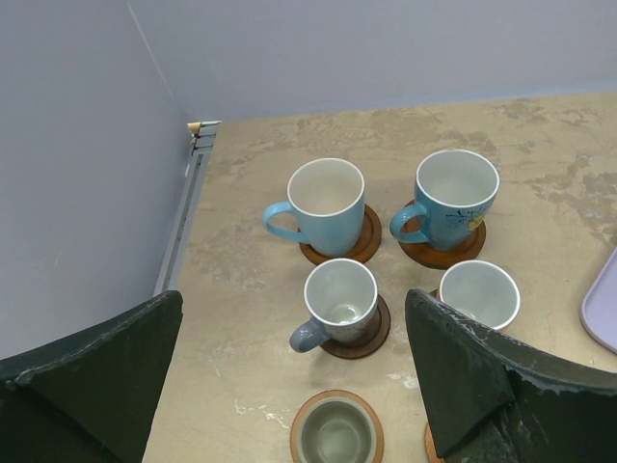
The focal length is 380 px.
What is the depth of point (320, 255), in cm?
47.3
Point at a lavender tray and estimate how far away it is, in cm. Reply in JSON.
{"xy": [599, 311], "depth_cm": 39.8}
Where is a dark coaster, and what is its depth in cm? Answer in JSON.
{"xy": [367, 245], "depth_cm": 47.4}
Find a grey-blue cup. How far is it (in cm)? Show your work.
Position in the image: (324, 202)
Endpoints: (287, 188), (362, 219)
Size in pixels = sqrt((362 - 287)^2 + (219 - 188)^2) = 81 px
Physical size ≈ 8.9 cm
Distance = focal length * physical size / size in pixels = 380 * 8.9 / 81 = 41.8 cm
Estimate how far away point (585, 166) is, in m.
0.51
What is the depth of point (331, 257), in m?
0.47
